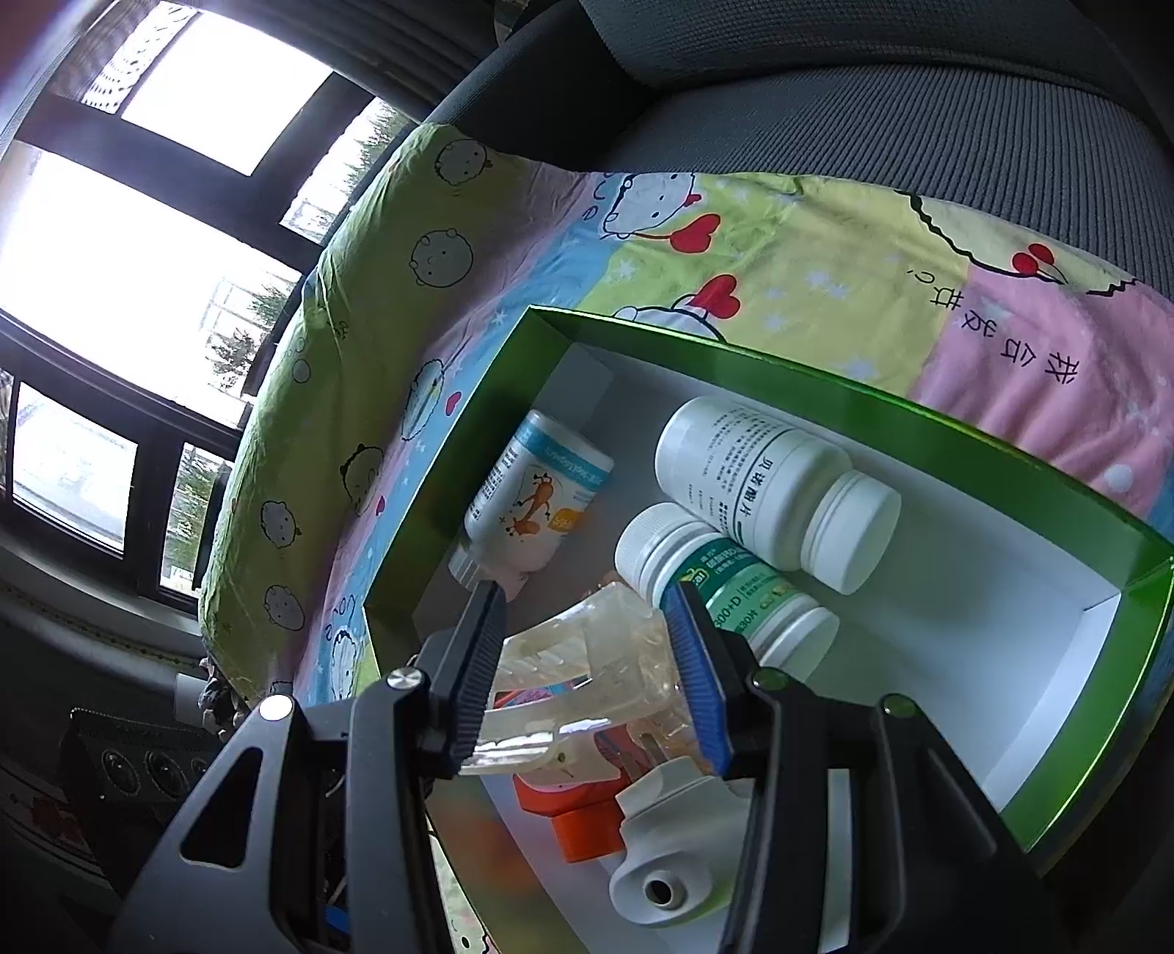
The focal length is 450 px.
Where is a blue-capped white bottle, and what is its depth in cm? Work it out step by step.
Position in the image: (548, 472)
Endpoints: (482, 485), (563, 536)
Apparent size = √((563 − 482)² + (536 − 485)²) = 96 px
True size ≈ 4.7 cm
Depth = focal length × true size ÷ apparent size = 450 × 4.7 ÷ 96 = 22.0 cm
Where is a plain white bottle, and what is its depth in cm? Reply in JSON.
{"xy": [772, 485], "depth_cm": 12.5}
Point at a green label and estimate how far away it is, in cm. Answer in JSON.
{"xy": [739, 591], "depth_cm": 12.8}
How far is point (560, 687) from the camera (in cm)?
11.5
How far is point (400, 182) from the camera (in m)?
0.45
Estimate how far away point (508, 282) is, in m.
0.43
